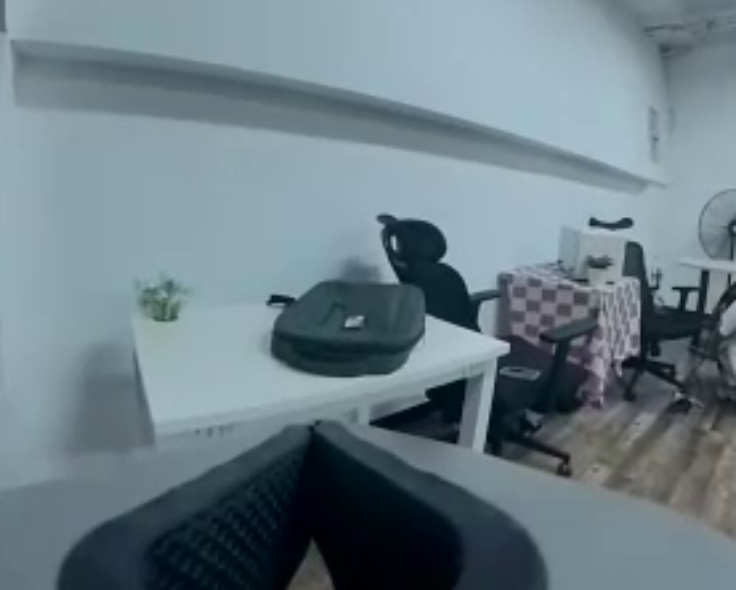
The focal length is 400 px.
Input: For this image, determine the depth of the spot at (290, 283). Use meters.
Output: 1.457
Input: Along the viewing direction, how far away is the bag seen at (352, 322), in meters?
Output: 0.939
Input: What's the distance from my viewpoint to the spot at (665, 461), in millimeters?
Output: 1674
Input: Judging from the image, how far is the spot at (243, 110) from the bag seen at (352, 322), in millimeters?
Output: 814
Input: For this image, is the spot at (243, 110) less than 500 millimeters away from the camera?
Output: No
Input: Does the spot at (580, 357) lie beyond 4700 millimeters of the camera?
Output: No
